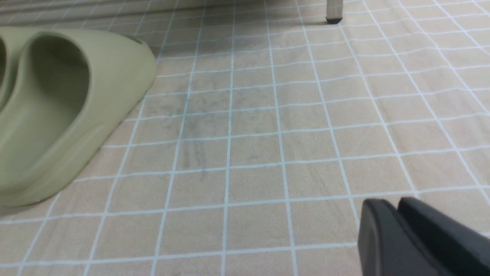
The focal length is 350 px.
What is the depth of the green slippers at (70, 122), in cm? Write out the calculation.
True size ≈ 11.7 cm
Opposite edges: (16, 77), (100, 147)
Size in the image = √((100 − 16)² + (147 − 77)²) = 109 px
Distance from the camera = focal length × true size ÷ size in the image = 350 × 11.7 ÷ 109 = 37.6 cm
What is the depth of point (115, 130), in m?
0.367
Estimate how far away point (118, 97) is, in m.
0.362
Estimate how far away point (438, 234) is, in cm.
9.5
